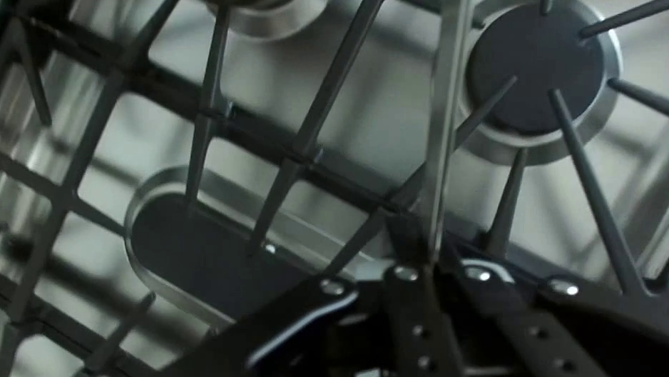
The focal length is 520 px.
What's the 3D distance the surface at <85, 258> to the surface at <513, 332>? A rough figure will do.
about 44 cm
What's the 3D distance the surface at <498, 298> to the surface at <168, 281>? A rough figure will do.
about 36 cm
What's the 3D distance the surface at <602, 6> to the surface at <535, 170>? A rough figure will do.
about 12 cm
What distance is the surface at <498, 298> from the camera at? A rough figure will do.
about 12 cm
Which object lies further away from the lens, the surface at <513, 332> or the surface at <168, 281>?
the surface at <168, 281>
Find the distance between the surface at <85, 258> and the camera. A rough figure will do.
about 45 cm
Tell me the distance from the camera to the surface at <480, 31>. A rough figure will do.
about 39 cm
From the camera, how far is the surface at <535, 170>? A rough figure will do.
about 39 cm
